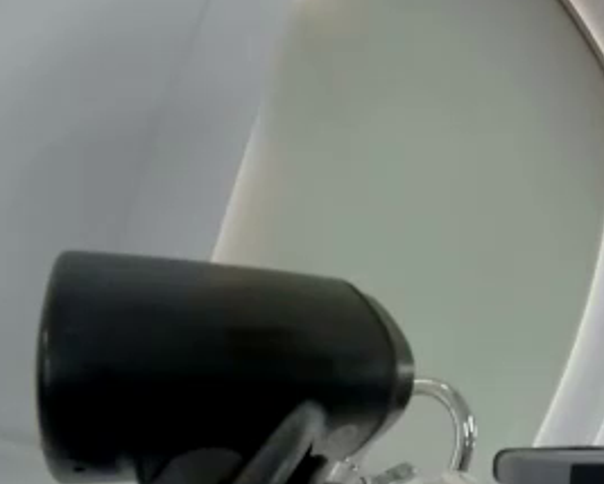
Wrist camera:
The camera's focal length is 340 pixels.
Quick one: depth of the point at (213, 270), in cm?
10.6 cm
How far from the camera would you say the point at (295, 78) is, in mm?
586 mm
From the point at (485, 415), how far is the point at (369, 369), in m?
1.007 m
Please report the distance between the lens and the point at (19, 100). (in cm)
28.4 cm
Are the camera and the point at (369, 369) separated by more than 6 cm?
Yes
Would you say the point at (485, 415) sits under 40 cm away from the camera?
No
